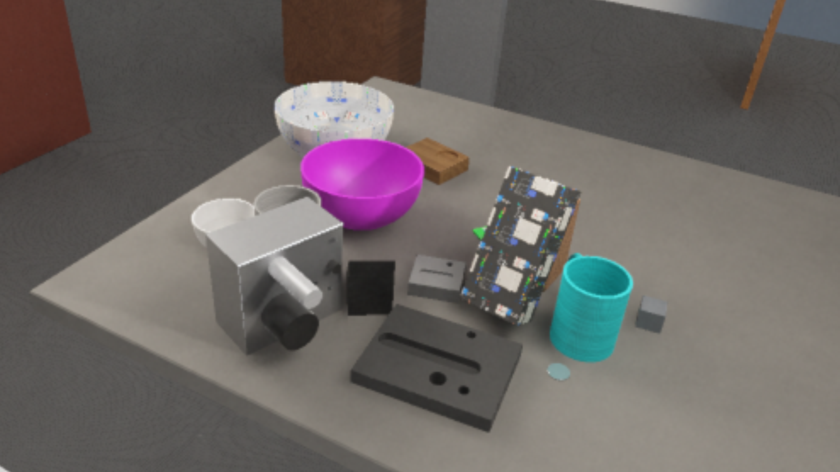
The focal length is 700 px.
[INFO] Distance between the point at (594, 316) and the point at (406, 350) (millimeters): 196 mm
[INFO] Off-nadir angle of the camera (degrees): 55 degrees
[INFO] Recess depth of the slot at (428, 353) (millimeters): 10 mm
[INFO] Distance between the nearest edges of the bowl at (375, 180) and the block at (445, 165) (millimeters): 73 mm
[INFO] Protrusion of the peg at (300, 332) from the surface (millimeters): 40 mm
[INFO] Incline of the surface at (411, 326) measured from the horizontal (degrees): 0 degrees
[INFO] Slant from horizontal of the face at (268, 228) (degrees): 0 degrees
